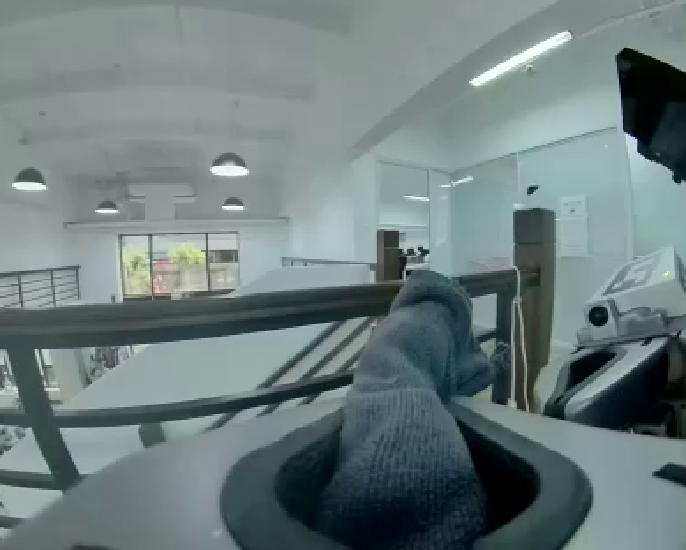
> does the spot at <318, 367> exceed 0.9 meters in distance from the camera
Yes.
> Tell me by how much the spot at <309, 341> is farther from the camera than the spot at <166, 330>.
1.63 meters.
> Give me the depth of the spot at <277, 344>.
2.04 meters.
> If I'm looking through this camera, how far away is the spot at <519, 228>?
0.99 meters.
